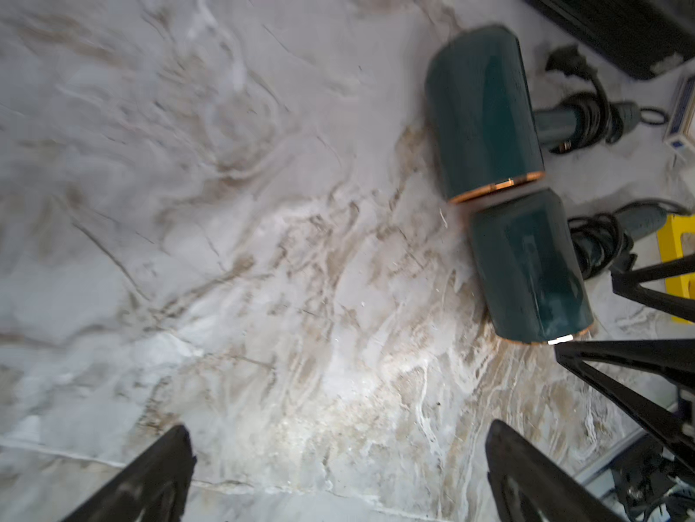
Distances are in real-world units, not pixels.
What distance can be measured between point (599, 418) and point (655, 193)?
26.1cm

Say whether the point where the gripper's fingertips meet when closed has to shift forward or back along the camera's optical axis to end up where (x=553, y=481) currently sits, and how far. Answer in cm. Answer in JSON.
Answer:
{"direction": "back", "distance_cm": 2.7}

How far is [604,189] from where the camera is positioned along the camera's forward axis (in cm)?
34.5

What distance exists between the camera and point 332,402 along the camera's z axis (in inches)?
9.83

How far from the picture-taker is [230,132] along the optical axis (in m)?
0.228

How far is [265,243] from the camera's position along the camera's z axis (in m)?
0.235

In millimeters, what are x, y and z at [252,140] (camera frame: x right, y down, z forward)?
(-76, -88, 233)

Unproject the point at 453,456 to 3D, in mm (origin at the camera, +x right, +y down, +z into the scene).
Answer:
(104, 180, 285)

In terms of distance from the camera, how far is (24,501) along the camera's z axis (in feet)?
0.610

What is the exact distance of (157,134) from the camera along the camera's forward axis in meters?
0.213

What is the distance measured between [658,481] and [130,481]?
550 mm

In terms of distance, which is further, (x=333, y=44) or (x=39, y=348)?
(x=333, y=44)

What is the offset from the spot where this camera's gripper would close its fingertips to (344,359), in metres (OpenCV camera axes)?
(0.000, 0.028, 0.160)

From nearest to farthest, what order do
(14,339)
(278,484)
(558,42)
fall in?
(14,339) < (278,484) < (558,42)

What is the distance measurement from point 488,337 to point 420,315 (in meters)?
0.081

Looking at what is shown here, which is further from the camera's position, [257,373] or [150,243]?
[257,373]

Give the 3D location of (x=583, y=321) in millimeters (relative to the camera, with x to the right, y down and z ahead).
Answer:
(184, 44, 232)

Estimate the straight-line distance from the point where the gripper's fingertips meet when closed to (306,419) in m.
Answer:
0.169

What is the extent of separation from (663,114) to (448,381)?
1.308 ft

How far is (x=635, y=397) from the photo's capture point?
0.563 ft

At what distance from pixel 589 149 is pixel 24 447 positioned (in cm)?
56.1

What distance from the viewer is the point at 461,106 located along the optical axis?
0.728 ft

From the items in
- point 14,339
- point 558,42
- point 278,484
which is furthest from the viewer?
point 558,42

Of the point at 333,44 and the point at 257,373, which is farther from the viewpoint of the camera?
the point at 333,44

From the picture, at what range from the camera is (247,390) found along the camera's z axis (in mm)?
229

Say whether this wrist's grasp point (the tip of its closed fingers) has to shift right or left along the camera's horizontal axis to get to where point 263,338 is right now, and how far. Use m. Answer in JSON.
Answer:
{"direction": "left", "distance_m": 0.065}

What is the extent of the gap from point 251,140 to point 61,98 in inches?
4.89
